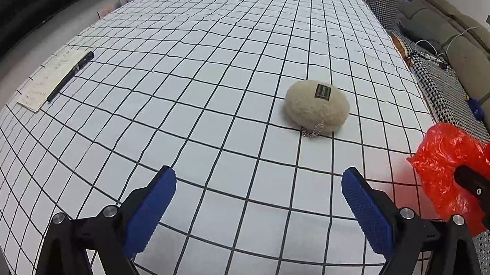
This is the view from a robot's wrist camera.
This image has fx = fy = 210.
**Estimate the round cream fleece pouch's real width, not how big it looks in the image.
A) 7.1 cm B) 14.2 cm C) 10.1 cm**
A

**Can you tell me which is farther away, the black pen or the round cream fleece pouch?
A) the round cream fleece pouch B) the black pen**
B

